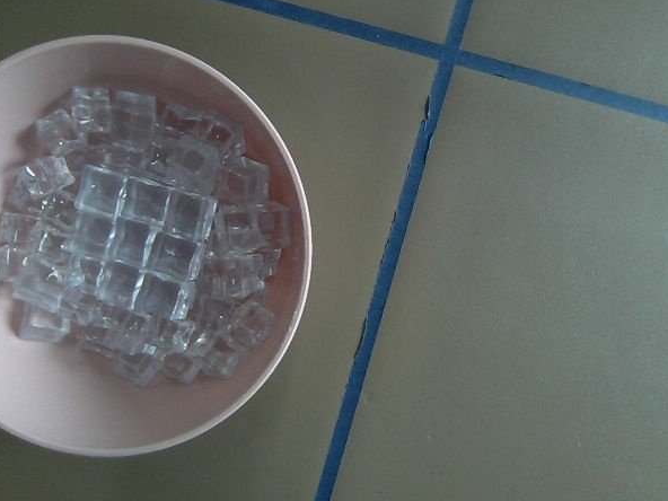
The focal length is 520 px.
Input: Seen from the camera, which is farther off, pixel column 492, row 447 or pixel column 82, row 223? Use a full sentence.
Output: As for pixel column 492, row 447 and pixel column 82, row 223, the farther away is pixel column 492, row 447.
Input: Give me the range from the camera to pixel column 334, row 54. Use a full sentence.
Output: In this image, the depth of pixel column 334, row 54 is roughly 33.5cm.
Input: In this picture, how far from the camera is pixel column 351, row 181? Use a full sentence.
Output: Pixel column 351, row 181 lies at roughly 33.8cm from the camera.
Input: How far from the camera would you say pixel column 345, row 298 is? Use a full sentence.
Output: The range from the camera to pixel column 345, row 298 is 34.0cm.
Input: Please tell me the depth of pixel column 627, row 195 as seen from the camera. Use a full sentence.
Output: Looking through the camera, pixel column 627, row 195 is about 33.2cm away.
